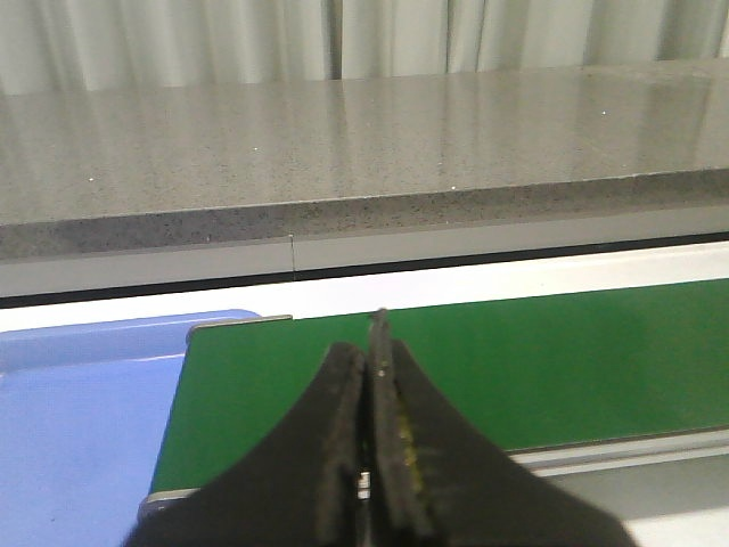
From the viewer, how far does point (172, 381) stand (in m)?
0.474

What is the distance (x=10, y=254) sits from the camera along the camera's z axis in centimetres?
55.9

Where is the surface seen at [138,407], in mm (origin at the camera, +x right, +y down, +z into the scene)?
(-181, 127, 448)

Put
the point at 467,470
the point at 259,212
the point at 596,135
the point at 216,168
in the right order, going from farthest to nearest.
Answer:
the point at 596,135 > the point at 216,168 > the point at 259,212 > the point at 467,470

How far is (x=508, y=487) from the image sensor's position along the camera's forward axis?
63mm

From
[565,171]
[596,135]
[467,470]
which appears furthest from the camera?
[596,135]

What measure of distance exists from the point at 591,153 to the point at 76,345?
58.7cm

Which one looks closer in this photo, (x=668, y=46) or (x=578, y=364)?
(x=578, y=364)

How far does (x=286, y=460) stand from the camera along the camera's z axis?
0.069 metres

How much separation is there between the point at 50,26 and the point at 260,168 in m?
0.663

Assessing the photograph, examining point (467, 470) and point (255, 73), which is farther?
point (255, 73)

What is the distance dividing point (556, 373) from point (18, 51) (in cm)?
109.5

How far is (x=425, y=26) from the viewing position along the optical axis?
42.11 inches

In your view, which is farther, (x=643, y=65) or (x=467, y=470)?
(x=643, y=65)

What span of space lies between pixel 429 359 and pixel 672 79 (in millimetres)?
879

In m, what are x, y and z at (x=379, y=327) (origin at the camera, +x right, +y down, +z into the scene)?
(0.003, 0.017, 0.117)

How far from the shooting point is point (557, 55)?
114.3 cm

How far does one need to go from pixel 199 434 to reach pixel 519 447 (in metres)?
0.188

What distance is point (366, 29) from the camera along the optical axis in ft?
3.525

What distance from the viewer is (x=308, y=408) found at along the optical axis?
0.274ft

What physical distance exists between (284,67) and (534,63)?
20.22 inches

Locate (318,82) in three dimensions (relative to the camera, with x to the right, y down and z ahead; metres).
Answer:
(-0.091, -0.320, 1.083)

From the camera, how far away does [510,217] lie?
608mm
